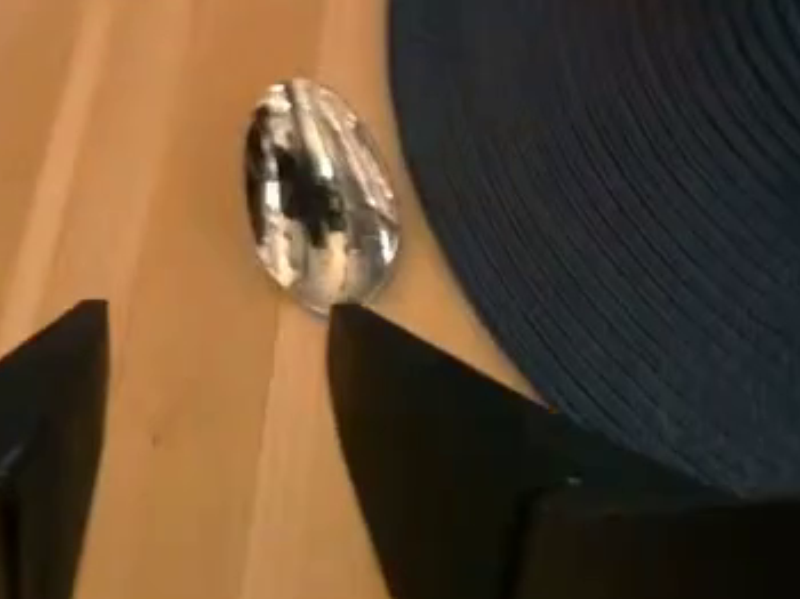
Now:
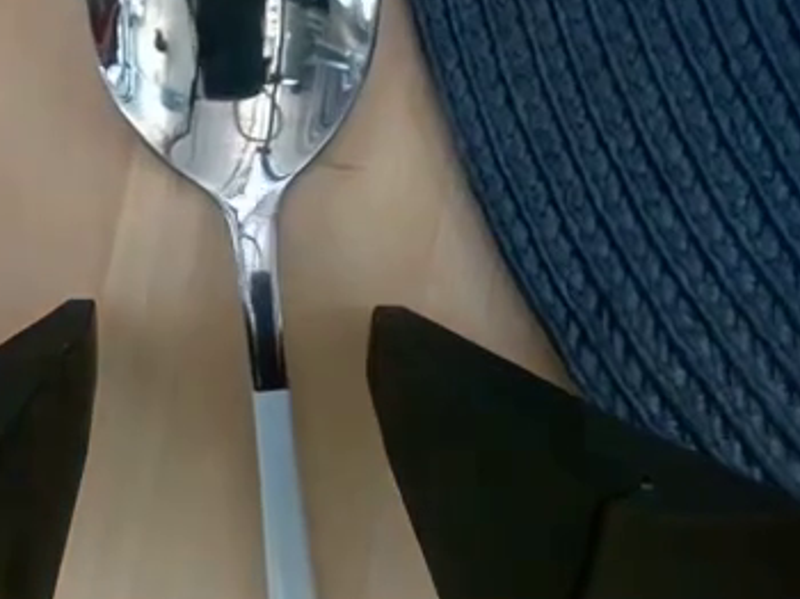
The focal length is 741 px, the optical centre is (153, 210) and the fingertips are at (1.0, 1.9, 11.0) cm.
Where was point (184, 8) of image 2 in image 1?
[297, 216]
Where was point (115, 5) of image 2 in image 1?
[263, 219]
